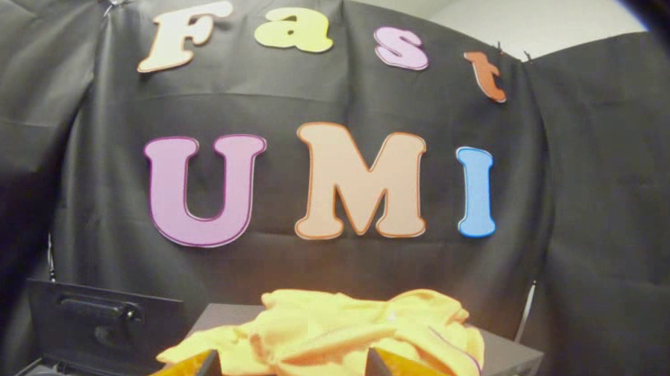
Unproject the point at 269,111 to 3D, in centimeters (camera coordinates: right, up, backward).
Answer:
(-14.9, 21.2, -67.2)

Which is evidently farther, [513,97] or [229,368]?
[513,97]

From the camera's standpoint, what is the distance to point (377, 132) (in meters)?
0.716

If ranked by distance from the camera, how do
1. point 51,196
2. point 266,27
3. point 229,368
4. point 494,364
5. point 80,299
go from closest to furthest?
point 229,368, point 494,364, point 80,299, point 51,196, point 266,27

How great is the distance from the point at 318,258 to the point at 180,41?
771mm

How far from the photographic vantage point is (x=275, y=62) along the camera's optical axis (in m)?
0.708

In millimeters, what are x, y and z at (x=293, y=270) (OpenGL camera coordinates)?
(-93, -211, -633)

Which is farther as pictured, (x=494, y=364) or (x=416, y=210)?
(x=416, y=210)

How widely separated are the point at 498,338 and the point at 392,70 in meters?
0.778

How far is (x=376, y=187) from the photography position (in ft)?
2.246

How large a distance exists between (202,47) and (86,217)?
594mm

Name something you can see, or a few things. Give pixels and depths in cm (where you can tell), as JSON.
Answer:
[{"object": "yellow clothes", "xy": [338, 339]}, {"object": "dark tabletop", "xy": [510, 359], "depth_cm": 21.5}]

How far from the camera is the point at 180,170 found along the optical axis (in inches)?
24.58

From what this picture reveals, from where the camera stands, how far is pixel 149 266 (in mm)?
578

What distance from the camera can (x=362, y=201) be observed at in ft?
2.207

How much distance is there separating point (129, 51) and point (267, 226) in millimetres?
717

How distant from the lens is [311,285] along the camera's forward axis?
0.636 meters

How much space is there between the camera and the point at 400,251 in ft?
2.266
